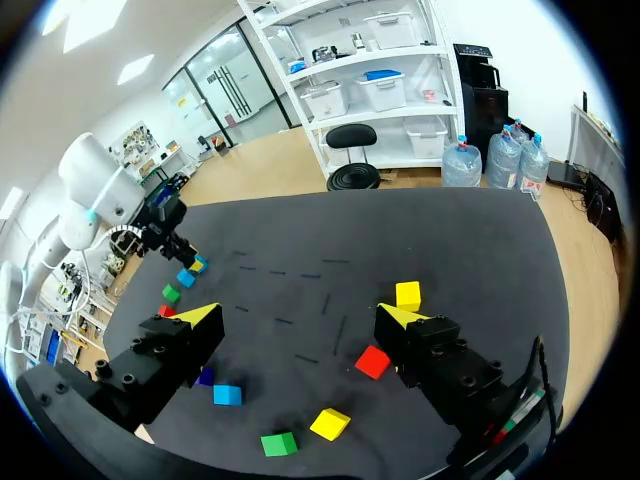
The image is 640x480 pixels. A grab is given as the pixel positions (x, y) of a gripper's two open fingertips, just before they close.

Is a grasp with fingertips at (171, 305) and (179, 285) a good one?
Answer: Yes

